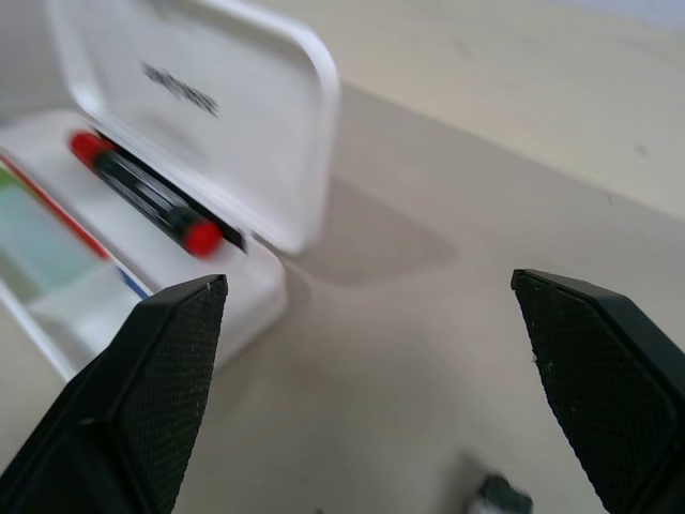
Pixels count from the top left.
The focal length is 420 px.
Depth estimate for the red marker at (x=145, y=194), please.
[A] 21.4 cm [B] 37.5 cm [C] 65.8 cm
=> A
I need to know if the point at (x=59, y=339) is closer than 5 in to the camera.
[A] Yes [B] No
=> B
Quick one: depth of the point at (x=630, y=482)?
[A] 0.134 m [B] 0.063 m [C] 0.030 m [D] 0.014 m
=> B
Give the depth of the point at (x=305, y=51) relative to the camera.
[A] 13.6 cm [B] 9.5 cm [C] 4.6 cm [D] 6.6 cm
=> A
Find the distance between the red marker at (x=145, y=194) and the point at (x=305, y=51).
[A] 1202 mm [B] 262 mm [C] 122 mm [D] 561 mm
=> C
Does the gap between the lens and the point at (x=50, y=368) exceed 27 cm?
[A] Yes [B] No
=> B
